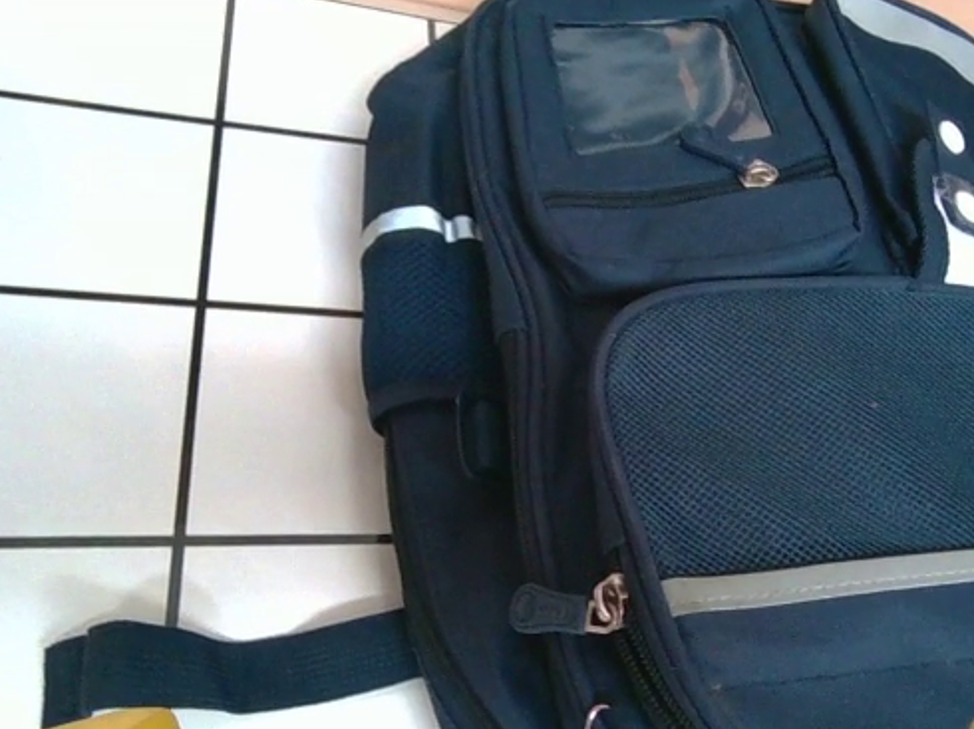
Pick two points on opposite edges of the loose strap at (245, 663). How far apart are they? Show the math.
Actual size ≈ 11.0 cm
Endpoints: (45, 676), (412, 654)
Apparent size = √((412 − 45)² + (676 − 654)²) = 368 px
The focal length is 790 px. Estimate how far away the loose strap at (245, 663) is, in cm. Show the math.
Distance from the camera = focal length × actual size ÷ apparent size = 790 × 11.0 ÷ 368 = 23.6 cm
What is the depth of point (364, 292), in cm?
30.4
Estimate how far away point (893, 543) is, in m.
0.22
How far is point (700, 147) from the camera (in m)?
0.30
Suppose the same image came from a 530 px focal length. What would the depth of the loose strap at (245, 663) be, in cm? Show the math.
Distance from the camera = focal length × actual size ÷ apparent size = 530 × 11.0 ÷ 368 = 15.8 cm
